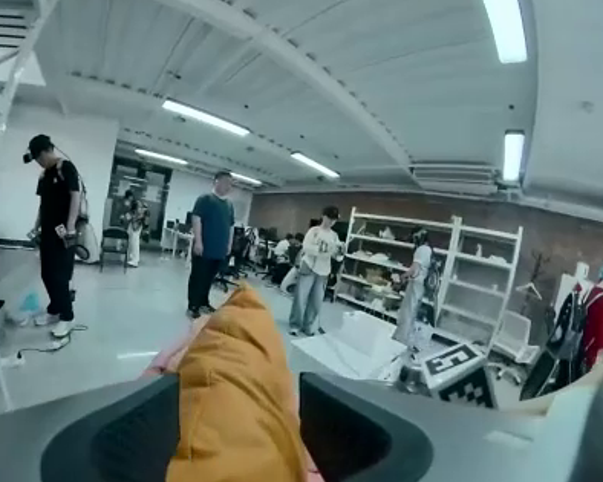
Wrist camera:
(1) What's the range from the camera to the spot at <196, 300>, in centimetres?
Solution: about 231.6 cm
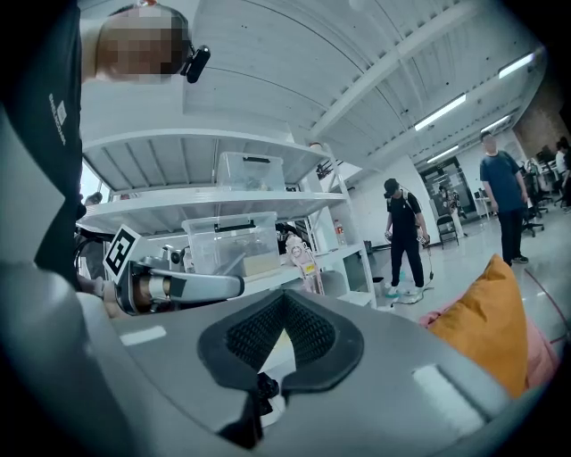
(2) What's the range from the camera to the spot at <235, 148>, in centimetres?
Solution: about 82.7 cm
